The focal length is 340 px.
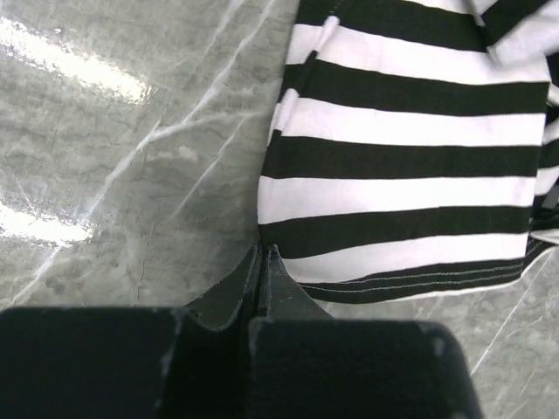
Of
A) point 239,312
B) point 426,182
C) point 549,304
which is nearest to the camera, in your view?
point 239,312

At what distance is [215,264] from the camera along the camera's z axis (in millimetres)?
168

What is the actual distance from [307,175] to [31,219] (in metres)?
0.12

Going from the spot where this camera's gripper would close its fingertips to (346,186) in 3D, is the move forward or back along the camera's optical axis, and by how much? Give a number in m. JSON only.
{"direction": "forward", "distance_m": 0.034}

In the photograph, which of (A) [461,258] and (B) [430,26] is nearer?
(B) [430,26]

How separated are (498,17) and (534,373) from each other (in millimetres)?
296

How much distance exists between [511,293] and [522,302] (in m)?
0.02

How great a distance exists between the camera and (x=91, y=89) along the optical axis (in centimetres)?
13.5

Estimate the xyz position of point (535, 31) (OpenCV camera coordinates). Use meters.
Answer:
(0.144, -0.100, 0.189)

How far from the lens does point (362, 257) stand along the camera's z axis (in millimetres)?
195

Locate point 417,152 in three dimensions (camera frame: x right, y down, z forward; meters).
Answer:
(0.079, -0.034, 0.195)

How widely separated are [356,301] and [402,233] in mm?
49

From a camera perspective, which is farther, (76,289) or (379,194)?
(379,194)

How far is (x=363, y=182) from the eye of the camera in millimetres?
187

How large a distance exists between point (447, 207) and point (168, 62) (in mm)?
175

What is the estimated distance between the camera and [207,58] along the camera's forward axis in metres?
0.15

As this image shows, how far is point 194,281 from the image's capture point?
16.6cm

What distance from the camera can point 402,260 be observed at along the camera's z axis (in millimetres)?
206

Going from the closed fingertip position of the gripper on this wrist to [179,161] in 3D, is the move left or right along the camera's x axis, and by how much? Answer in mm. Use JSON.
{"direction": "left", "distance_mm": 38}

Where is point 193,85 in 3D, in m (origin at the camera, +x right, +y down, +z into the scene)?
(-0.037, -0.056, 0.150)

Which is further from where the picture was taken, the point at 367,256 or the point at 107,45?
the point at 367,256

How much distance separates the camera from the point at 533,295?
279 mm

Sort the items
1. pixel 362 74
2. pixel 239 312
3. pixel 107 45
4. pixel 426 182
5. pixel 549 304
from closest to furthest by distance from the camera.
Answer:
pixel 239 312, pixel 107 45, pixel 362 74, pixel 426 182, pixel 549 304

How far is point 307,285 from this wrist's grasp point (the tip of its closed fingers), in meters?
0.05

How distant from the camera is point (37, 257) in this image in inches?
5.44

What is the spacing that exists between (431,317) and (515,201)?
9.5 centimetres

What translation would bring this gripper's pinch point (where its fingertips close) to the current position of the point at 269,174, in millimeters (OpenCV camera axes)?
(2, -36, 18)
